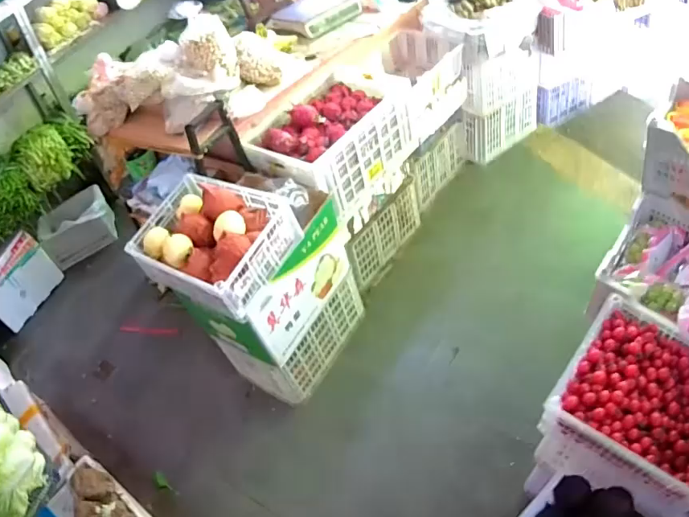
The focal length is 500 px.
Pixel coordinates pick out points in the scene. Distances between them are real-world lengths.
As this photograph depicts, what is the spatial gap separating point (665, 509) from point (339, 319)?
124.6 cm

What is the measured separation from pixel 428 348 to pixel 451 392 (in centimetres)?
20.3

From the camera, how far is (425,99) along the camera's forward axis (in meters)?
1.91

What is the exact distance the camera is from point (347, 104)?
1770 mm

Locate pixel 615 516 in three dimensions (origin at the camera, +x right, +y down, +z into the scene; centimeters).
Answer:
(55.5, 53.7, 80.8)

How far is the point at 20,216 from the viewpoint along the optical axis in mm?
2131

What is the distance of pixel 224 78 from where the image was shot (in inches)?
61.95

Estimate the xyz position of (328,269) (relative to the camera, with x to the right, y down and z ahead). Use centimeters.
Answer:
(-5.0, 3.6, 160.4)

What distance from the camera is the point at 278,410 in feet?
5.80

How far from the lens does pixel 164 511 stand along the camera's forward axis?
168.1 cm

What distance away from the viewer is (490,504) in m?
1.43

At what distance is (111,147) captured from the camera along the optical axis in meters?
2.01

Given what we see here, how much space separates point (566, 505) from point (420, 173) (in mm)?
1568

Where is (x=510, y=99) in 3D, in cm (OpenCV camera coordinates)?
(81.5, -78.8, 226.2)

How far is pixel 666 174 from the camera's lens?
1082 mm
